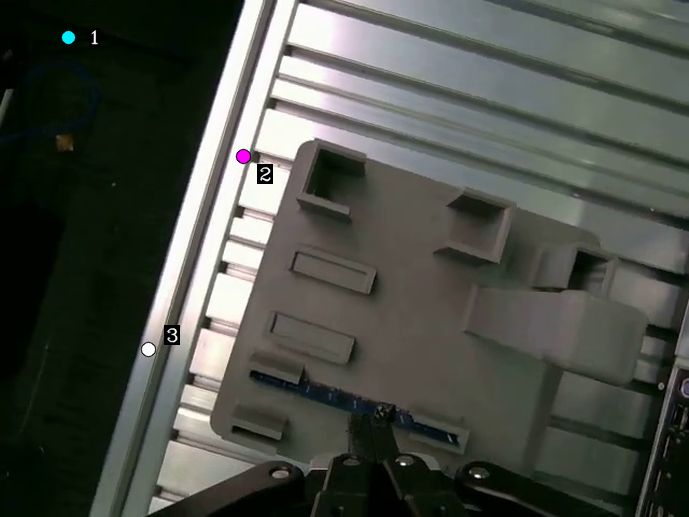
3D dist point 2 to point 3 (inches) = 6
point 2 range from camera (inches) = 12
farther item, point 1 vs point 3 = point 1
